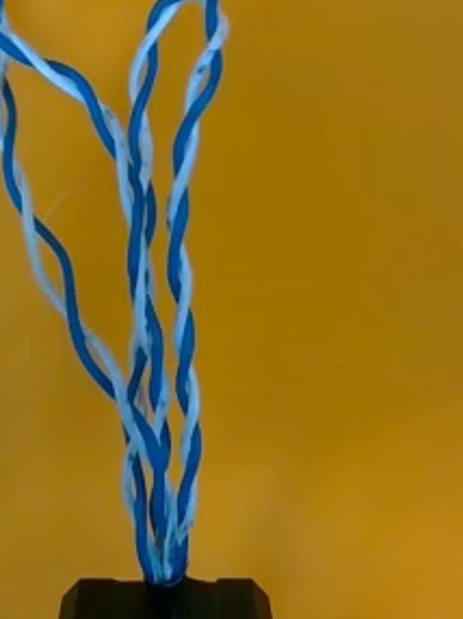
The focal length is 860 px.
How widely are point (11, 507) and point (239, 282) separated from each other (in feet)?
0.174

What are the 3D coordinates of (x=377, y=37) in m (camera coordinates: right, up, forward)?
(0.018, 0.034, 0.105)

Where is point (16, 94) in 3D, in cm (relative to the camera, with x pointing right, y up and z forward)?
(-2.7, 2.7, 10.5)

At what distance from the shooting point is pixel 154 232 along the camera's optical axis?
4.57 inches

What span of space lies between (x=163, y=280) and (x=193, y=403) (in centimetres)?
2.1

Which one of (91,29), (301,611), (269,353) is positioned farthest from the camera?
(301,611)

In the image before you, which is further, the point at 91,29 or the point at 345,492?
the point at 345,492

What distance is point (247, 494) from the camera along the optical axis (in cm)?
14.0

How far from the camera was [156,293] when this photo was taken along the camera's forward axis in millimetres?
121

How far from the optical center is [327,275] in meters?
0.121

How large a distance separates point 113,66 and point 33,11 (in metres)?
0.012

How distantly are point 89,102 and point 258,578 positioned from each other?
0.085 metres

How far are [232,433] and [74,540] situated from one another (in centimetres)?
3.3

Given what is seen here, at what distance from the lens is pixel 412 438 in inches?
5.36

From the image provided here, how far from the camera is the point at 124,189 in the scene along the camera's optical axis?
11.3 centimetres

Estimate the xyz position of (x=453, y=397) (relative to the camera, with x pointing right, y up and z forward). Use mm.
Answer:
(33, -13, 133)

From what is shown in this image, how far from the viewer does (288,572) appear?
5.84 inches

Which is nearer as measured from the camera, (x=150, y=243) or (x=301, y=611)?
(x=150, y=243)

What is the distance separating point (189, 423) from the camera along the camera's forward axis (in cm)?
13.2

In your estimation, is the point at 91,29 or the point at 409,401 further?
the point at 409,401

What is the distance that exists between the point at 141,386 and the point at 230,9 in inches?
2.21

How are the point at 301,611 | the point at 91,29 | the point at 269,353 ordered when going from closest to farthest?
the point at 91,29 → the point at 269,353 → the point at 301,611

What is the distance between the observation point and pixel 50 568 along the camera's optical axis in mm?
145
